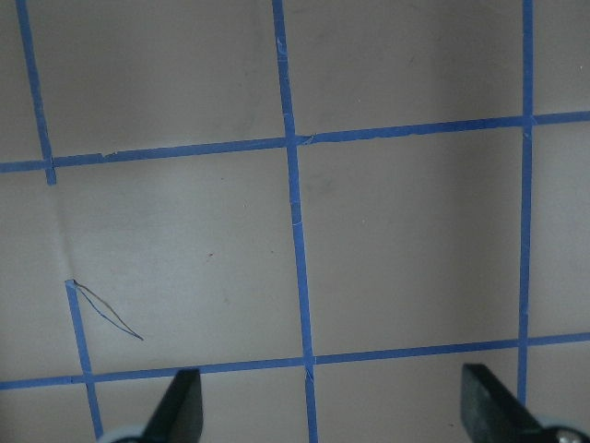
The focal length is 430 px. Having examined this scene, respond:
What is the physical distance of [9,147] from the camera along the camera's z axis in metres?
0.431

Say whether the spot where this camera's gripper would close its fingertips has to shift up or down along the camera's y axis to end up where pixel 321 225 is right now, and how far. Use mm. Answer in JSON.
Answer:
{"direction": "up", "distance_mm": 53}

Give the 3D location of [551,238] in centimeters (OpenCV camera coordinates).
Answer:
(27.0, 1.8, 45.4)

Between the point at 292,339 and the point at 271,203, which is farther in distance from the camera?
the point at 292,339

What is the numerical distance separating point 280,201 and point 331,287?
108 millimetres

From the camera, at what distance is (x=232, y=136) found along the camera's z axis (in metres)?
0.431

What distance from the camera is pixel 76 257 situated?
45.4cm

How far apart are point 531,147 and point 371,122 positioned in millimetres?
166

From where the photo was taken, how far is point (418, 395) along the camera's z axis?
48.7 centimetres

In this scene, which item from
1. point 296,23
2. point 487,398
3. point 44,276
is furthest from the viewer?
point 44,276

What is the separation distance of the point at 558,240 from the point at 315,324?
274 millimetres

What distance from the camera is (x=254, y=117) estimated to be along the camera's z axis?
1.404ft

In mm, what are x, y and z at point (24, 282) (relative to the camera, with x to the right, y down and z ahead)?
(-292, 66, 458)

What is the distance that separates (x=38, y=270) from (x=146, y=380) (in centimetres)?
16.7

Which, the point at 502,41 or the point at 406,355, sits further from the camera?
the point at 406,355

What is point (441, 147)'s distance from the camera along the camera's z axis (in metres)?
0.435

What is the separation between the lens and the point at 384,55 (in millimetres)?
418

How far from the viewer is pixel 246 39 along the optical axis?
414 mm

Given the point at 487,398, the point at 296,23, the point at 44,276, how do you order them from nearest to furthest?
the point at 487,398
the point at 296,23
the point at 44,276

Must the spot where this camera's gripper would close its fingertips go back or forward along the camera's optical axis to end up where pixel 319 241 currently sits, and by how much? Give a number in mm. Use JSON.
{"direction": "forward", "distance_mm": 292}

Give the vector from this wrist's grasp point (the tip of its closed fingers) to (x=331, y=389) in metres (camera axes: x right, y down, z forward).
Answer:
(0.027, 0.132, 0.325)

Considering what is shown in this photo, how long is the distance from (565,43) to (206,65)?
352 millimetres

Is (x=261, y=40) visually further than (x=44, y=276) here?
No

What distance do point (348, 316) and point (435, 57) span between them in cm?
27.9

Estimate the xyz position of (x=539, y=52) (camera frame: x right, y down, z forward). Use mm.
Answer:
(238, -166, 418)

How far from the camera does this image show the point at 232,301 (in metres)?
0.464

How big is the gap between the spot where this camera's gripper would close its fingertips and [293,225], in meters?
0.294
